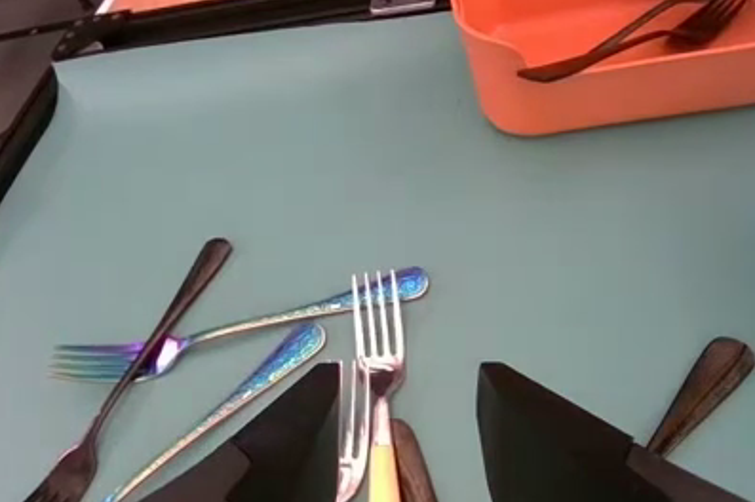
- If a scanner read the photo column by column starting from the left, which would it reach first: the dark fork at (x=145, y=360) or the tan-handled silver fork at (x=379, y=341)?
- The dark fork.
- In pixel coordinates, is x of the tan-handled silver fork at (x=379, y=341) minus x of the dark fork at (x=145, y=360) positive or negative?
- Positive.
